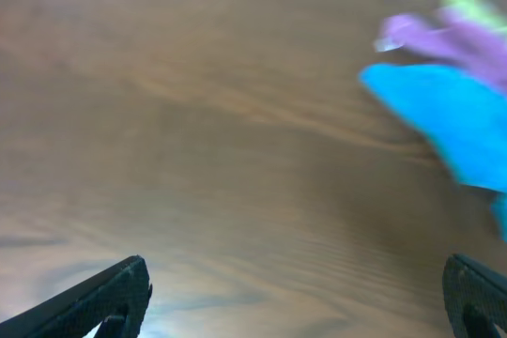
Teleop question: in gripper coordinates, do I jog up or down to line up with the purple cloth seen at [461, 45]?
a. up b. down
a.
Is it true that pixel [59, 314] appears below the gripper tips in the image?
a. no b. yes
b.
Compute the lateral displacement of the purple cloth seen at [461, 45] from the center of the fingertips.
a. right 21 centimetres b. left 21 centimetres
a.
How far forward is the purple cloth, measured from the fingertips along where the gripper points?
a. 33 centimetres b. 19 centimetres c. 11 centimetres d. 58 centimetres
a.
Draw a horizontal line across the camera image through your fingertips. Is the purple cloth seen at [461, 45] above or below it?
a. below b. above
b.
